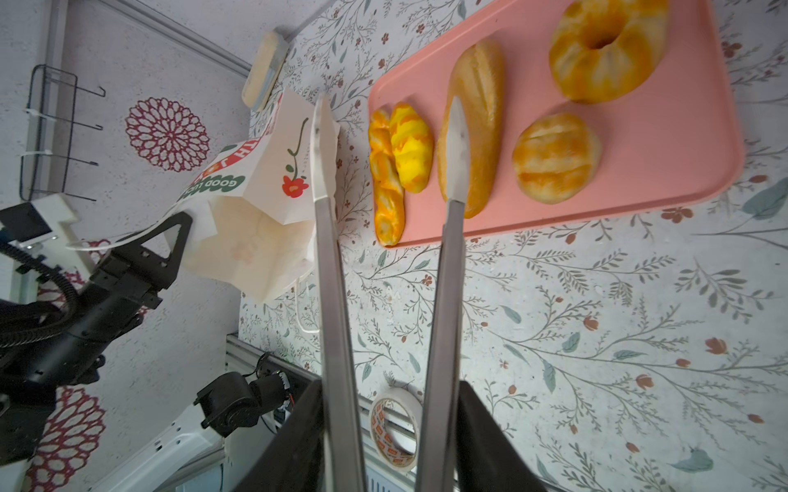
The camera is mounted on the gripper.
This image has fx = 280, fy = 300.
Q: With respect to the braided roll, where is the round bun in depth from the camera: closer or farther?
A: closer
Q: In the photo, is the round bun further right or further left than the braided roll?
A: right
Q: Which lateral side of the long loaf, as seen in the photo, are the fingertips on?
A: left
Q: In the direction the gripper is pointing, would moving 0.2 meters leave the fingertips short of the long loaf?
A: yes
